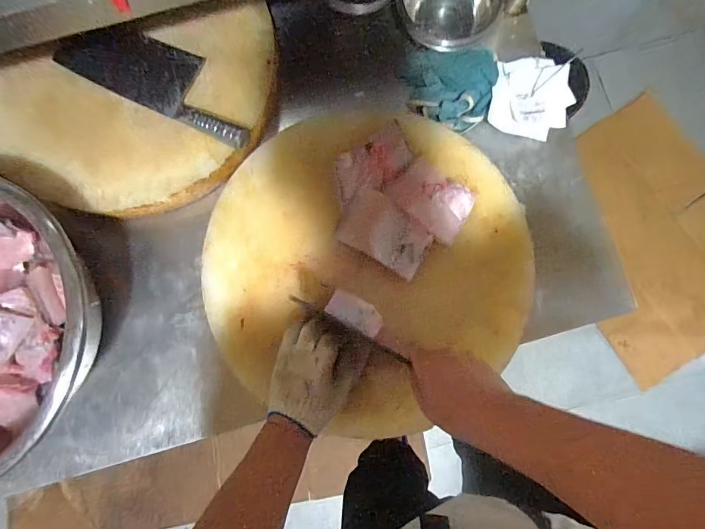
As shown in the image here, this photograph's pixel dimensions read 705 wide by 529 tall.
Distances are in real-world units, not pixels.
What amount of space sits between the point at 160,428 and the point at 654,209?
1577 mm

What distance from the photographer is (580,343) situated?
1.300 m

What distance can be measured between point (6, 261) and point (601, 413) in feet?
5.163

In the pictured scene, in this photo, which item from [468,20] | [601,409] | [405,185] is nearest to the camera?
[405,185]

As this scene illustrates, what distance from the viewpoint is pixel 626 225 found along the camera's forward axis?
1335 mm

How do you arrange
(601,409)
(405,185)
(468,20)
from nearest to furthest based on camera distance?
(405,185) < (468,20) < (601,409)

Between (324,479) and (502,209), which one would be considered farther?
(324,479)

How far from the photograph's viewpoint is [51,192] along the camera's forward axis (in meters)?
0.539

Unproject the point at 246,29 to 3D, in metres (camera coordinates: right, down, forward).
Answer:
(-0.157, -0.350, 0.572)

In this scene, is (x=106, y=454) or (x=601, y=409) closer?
(x=106, y=454)

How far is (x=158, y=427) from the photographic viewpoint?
0.551 metres

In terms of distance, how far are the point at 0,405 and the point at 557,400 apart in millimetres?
1387

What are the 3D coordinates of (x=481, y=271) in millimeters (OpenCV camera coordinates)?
(183, 10, 543)

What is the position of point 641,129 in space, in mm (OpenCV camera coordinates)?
(967, -452, 1288)

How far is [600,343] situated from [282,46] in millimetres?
1317

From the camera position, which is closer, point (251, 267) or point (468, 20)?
point (251, 267)

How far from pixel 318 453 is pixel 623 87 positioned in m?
2.036

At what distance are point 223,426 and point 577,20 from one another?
7.076 ft

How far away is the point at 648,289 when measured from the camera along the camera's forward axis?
1317 millimetres

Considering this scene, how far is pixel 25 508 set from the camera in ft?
4.057

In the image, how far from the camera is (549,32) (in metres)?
1.829

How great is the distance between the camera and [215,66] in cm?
56.2

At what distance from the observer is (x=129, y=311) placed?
0.580 metres
